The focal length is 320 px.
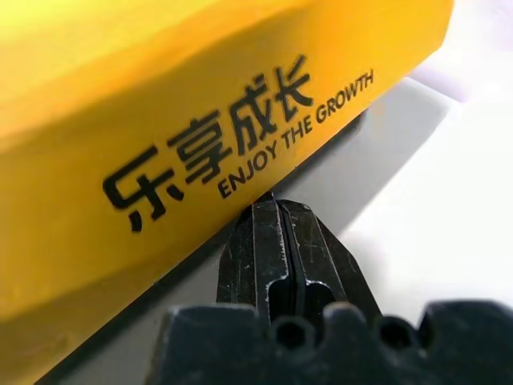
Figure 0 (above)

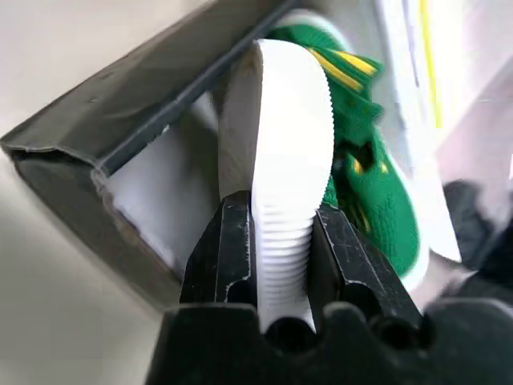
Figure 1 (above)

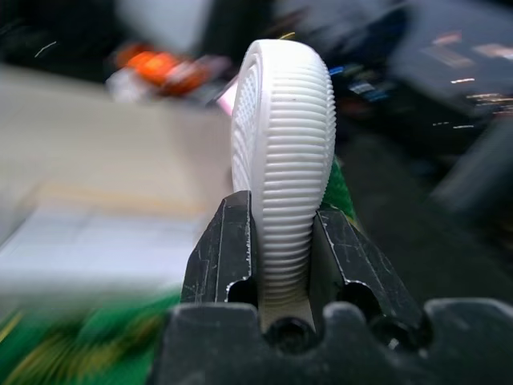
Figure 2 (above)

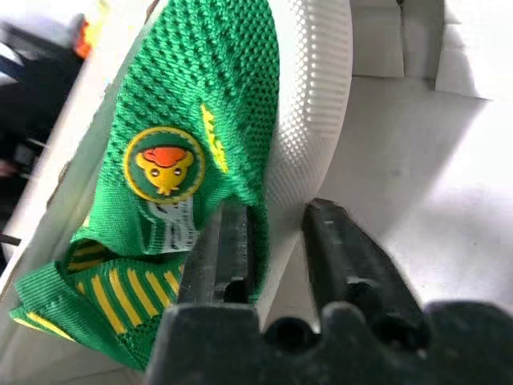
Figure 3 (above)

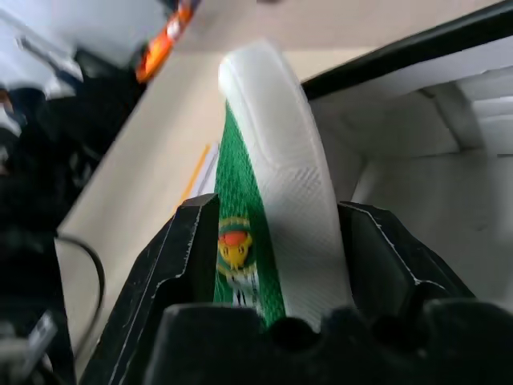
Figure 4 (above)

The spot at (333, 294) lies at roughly 82 mm from the camera.
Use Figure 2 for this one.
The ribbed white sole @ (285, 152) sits 72 mm from the camera.
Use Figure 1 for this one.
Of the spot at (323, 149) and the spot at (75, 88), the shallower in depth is the spot at (323, 149).
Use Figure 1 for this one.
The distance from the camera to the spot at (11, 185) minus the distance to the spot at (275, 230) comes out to 42 mm.
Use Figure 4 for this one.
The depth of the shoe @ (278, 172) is 83 mm.
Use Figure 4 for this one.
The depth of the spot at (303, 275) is 84 mm.
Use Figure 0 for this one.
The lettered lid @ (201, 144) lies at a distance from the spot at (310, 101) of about 31 mm.
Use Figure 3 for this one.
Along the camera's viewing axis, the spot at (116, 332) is 117 mm out.
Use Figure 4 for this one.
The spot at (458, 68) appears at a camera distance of 94 mm.
